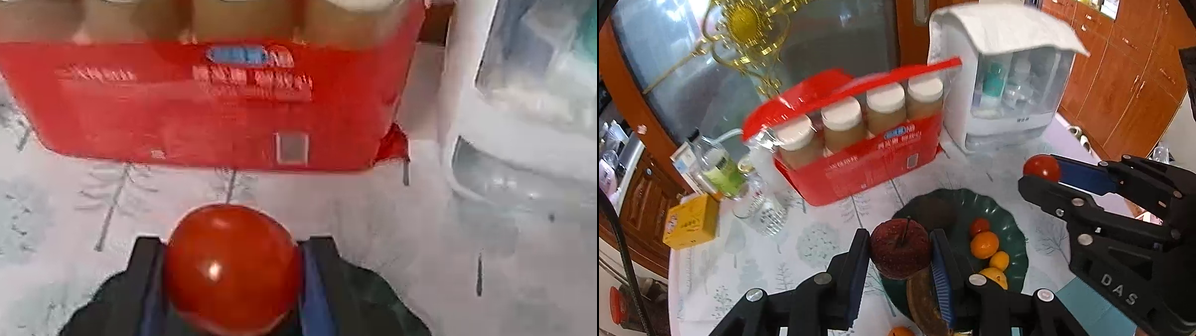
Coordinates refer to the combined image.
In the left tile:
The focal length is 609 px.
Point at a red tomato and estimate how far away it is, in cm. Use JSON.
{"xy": [233, 269], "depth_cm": 10.7}
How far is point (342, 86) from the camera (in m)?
0.37
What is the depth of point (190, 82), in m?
0.38
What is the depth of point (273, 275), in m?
0.11
